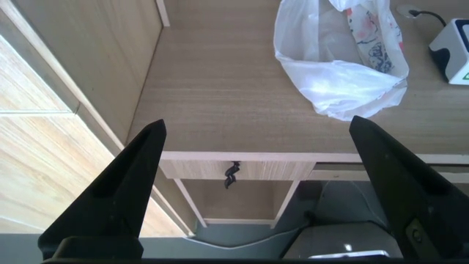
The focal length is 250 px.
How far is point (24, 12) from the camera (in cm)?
21.4
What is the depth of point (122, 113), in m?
0.385
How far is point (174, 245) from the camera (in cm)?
99.2
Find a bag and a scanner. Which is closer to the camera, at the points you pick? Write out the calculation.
Bag: pixel (341, 54), depth ≈ 50.5 cm
Scanner: pixel (453, 50), depth ≈ 45.0 cm
Depths: 45.0 < 50.5
Closer to the camera: scanner
